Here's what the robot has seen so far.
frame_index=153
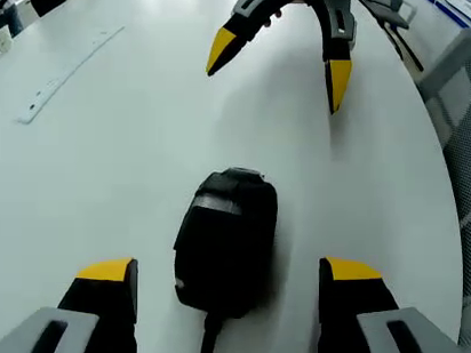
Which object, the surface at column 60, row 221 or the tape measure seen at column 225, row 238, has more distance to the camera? The surface at column 60, row 221.
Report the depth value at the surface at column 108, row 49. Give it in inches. About 13.8 inches.
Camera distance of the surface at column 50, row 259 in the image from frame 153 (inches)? About 6.5 inches.
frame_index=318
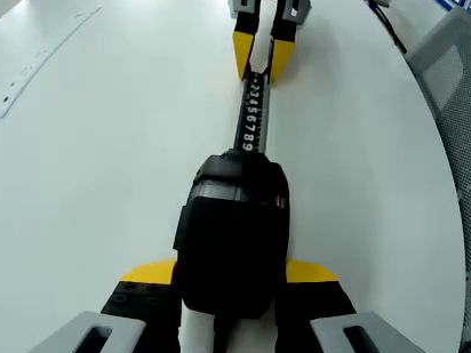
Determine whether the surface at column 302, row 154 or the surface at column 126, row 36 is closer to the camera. The surface at column 302, row 154.
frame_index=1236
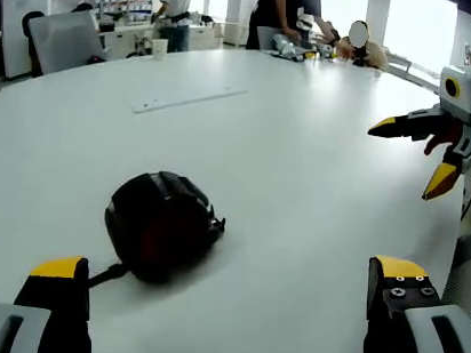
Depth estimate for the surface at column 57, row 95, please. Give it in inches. About 20.4 inches.
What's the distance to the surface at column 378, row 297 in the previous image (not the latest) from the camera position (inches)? About 6.2 inches.
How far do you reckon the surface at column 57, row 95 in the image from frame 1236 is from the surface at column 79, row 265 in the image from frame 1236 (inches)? About 26.1 inches.
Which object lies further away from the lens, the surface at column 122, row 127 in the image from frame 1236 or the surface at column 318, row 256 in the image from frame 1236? The surface at column 122, row 127 in the image from frame 1236.
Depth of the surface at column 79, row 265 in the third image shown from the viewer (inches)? About 3.5 inches.
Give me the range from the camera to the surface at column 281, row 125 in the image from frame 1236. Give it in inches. About 18.8 inches.
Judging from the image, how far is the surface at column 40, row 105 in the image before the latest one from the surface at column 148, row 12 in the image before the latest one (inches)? About 9.3 inches.
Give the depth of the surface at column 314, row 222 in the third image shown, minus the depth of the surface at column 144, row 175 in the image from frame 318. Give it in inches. 3.3 inches.
